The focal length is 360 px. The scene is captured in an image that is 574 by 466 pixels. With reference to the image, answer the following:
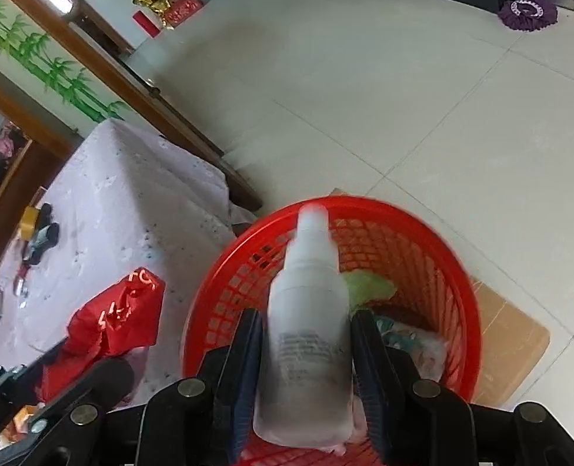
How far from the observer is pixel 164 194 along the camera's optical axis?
0.549 metres

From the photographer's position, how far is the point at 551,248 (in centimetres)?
81.0

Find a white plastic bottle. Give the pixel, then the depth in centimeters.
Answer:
(307, 325), 11.0 centimeters

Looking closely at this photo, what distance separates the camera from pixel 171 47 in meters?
3.055

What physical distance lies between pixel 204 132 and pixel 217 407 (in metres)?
1.996

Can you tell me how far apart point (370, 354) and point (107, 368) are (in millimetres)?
102

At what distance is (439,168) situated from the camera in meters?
1.104

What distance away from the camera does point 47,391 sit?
0.466ft

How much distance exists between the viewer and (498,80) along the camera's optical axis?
1.111 metres

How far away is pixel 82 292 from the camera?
440mm

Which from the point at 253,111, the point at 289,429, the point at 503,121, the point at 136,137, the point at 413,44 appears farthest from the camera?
the point at 253,111

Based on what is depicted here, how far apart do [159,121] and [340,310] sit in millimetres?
1027

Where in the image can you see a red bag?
[116,313]

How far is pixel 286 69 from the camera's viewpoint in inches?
71.46

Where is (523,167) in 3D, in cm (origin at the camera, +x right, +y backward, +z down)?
(73.7, -94.3, -20.2)

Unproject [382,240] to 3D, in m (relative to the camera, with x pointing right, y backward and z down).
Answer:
(0.070, -0.258, 0.006)

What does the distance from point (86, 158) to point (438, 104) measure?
3.864 feet

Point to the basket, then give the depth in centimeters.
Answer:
[427, 230], 20.7 centimeters

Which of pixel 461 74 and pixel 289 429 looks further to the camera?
pixel 461 74

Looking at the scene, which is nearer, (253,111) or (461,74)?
(461,74)
